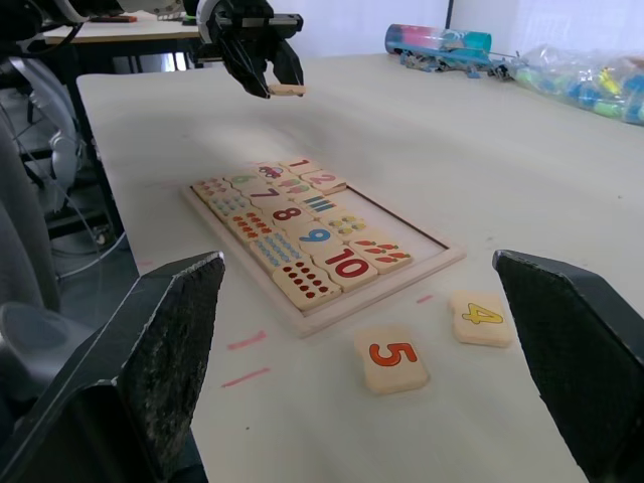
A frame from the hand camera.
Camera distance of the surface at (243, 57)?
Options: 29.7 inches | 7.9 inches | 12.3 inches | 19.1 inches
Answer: 12.3 inches
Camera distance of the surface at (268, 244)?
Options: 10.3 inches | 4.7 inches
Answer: 10.3 inches
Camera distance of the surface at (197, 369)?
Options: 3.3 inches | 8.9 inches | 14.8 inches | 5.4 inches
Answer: 3.3 inches
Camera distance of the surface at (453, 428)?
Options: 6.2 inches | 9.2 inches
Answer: 6.2 inches
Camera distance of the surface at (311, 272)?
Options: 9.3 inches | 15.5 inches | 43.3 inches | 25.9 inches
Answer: 9.3 inches
